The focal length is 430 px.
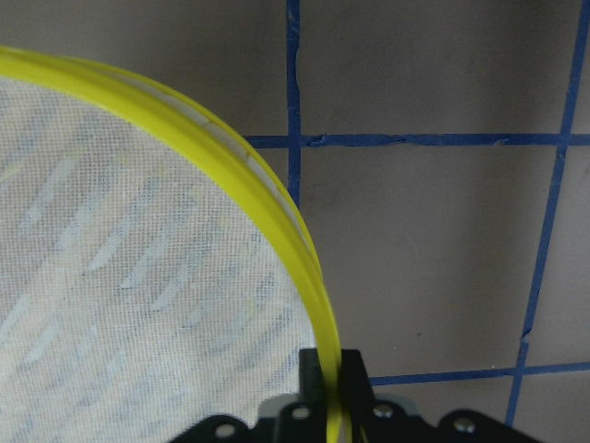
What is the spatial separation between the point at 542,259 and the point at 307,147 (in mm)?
250

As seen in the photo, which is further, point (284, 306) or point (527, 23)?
point (527, 23)

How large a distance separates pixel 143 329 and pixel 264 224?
0.339ft

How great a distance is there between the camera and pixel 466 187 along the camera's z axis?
1.234 feet

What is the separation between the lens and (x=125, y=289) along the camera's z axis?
190 mm

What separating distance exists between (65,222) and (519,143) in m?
0.351

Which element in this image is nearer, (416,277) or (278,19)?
(278,19)

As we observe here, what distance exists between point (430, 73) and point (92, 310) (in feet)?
0.967

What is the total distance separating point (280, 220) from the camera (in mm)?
123

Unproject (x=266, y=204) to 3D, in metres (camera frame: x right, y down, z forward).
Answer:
(-0.008, -0.005, 0.121)

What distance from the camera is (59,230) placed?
0.183 m

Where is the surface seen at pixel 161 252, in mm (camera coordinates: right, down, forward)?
(-57, 13, 184)

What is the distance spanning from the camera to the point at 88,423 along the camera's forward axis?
0.202 m

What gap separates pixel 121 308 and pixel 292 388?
83 millimetres

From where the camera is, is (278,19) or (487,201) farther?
(487,201)

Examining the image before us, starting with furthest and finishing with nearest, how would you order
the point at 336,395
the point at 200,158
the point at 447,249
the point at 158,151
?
the point at 447,249 > the point at 158,151 > the point at 336,395 > the point at 200,158

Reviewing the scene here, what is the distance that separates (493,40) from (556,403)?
38.4cm

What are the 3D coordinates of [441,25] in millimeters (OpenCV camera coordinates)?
(113, -152, 333)

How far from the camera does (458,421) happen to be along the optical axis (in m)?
0.106

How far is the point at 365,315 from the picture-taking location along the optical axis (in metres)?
0.405

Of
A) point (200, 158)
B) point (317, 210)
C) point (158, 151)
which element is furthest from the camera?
point (317, 210)

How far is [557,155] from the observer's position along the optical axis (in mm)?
376

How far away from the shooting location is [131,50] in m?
0.316
